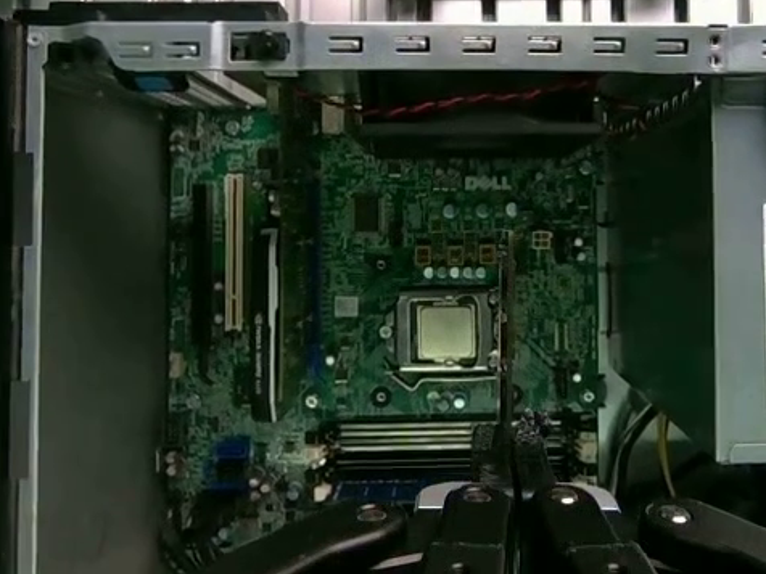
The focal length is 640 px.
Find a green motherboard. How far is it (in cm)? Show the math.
Location: (335, 277)
Edge pixels: (171, 326), (598, 332)
Size in pixels = √((598 - 171)² + (332 - 326)²) = 427 px
Actual size ≈ 24.2 cm
Depth = focal length · actual size / size in pixels = 640 · 24.2 / 427 = 36.3 cm
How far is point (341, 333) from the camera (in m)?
0.363
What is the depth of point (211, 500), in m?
0.350
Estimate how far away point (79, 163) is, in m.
0.273
